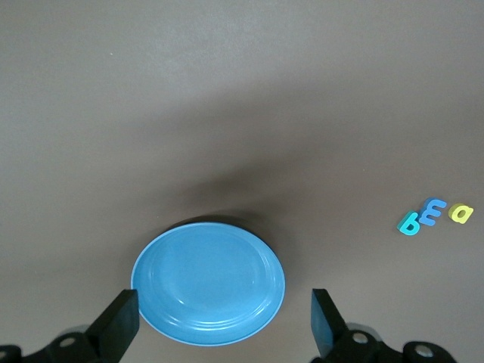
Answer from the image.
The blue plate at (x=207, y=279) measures nineteen centimetres across.
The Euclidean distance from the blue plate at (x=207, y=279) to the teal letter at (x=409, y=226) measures twenty-eight centimetres.
